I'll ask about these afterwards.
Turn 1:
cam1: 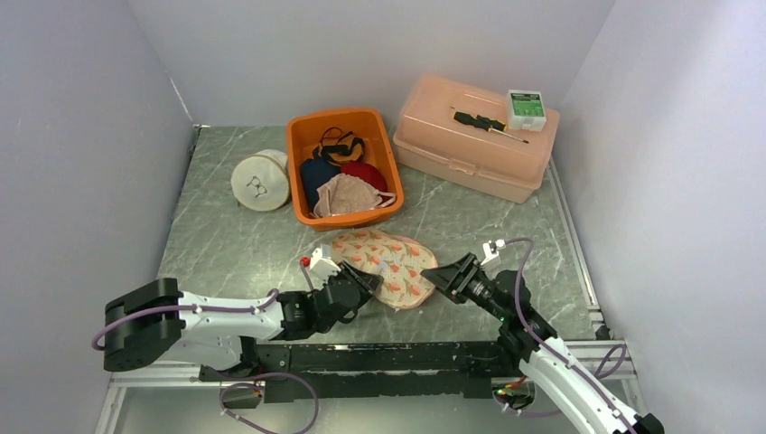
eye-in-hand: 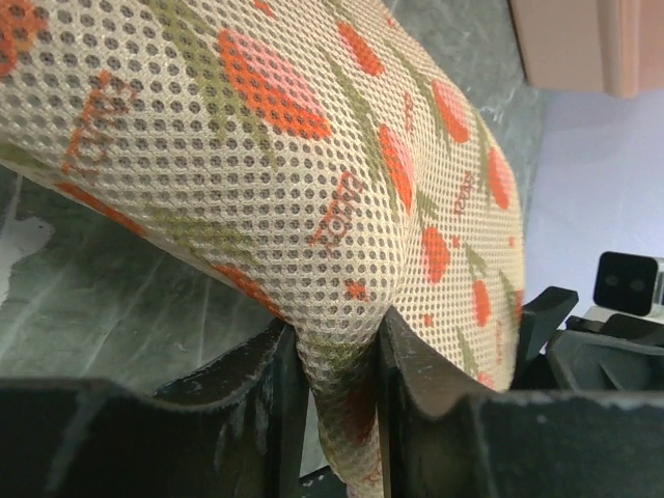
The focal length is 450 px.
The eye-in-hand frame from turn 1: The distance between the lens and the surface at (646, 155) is 58.6 cm.
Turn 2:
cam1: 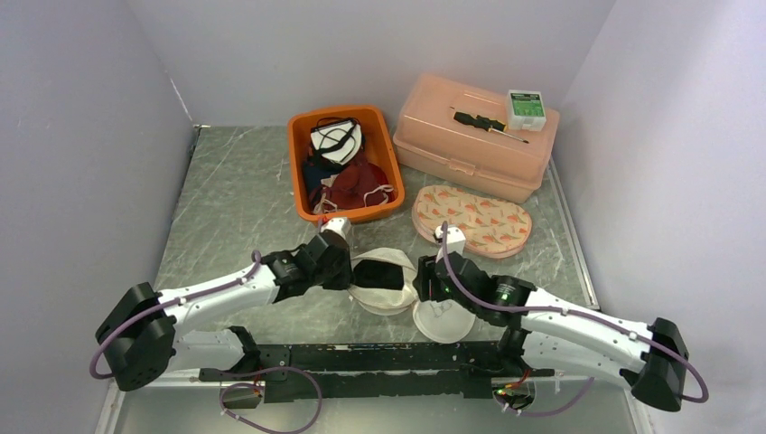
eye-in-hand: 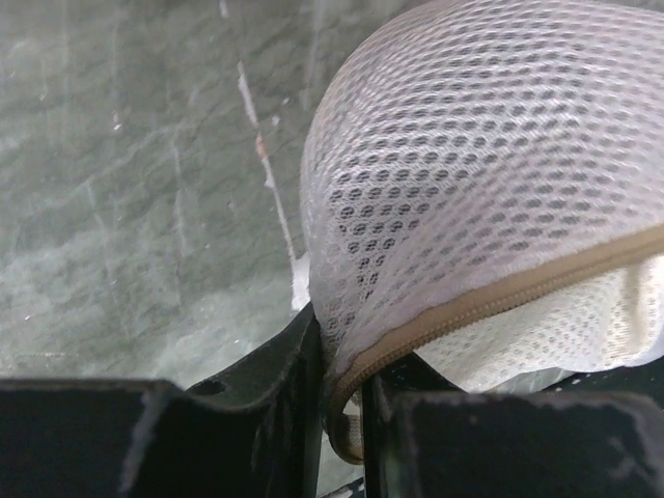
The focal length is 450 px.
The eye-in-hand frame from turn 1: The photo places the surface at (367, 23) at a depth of 16.0 cm.
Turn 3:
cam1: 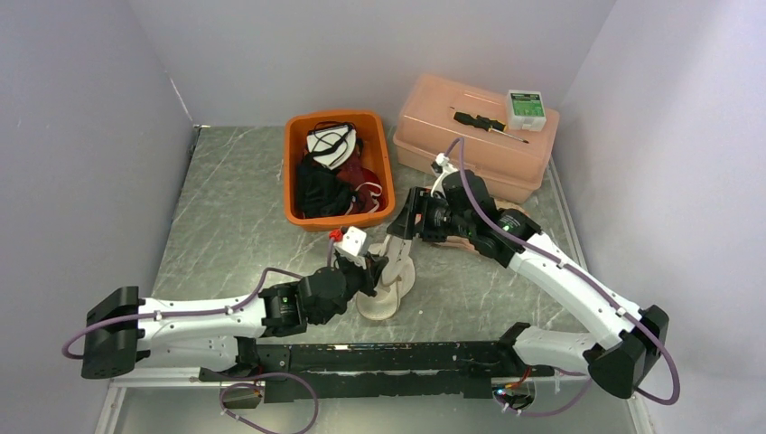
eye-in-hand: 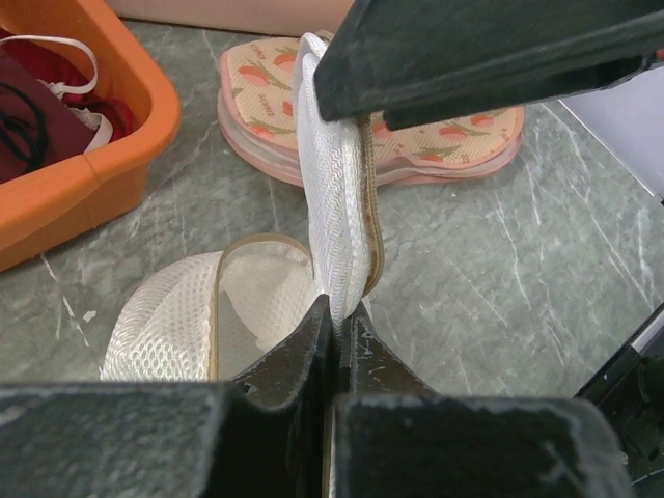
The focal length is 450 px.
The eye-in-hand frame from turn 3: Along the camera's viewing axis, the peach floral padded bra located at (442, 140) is 43.6 cm out.
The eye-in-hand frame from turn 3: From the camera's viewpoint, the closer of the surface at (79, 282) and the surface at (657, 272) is the surface at (79, 282).
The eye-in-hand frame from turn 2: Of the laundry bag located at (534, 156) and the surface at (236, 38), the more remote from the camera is the surface at (236, 38).
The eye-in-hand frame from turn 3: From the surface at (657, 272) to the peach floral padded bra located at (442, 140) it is 28.1 cm.
